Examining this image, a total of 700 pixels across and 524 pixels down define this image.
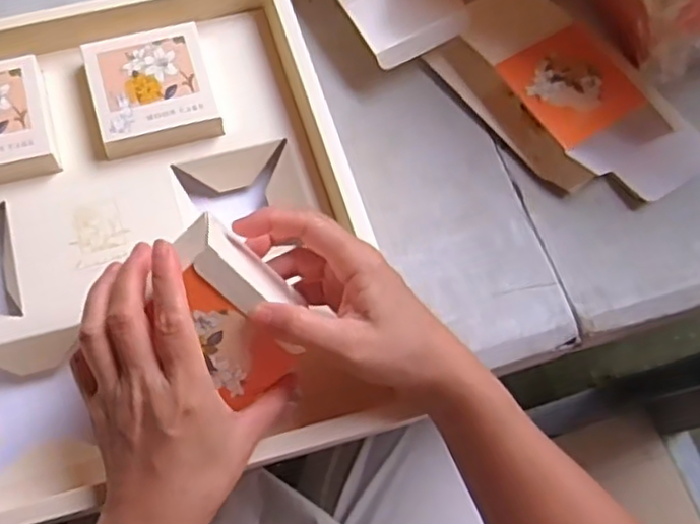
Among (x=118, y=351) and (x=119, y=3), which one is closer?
(x=118, y=351)

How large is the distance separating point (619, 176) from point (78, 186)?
40.2 centimetres

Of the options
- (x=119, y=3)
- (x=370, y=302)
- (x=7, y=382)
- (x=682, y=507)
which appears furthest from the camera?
(x=682, y=507)

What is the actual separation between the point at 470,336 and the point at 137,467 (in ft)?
0.855

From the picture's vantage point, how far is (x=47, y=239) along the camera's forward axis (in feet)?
1.437

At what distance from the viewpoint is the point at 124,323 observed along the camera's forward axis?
0.326 meters

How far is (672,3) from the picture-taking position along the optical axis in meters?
0.514

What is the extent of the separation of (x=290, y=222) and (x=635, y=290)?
0.295 meters

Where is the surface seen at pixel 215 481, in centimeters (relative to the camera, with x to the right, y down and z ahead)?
(-6.9, 11.3, 34.0)

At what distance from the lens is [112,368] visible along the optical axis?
33.4cm

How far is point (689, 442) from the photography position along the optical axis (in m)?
1.204

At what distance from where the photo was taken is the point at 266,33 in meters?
0.527

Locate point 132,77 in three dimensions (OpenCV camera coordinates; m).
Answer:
(-0.155, -0.132, 0.473)

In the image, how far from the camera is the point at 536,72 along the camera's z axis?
0.546 meters

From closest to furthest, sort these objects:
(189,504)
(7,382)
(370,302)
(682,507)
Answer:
1. (189,504)
2. (370,302)
3. (7,382)
4. (682,507)

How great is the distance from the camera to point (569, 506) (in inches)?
15.23

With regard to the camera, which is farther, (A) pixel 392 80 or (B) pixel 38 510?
(A) pixel 392 80

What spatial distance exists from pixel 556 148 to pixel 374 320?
10.04 inches

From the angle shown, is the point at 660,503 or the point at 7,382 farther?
the point at 660,503

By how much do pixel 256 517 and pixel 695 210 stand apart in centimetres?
42.7

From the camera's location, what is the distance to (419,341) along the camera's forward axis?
0.367m

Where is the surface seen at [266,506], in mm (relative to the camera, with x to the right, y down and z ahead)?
(-73, 212, 581)

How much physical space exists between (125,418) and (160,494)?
0.135 feet
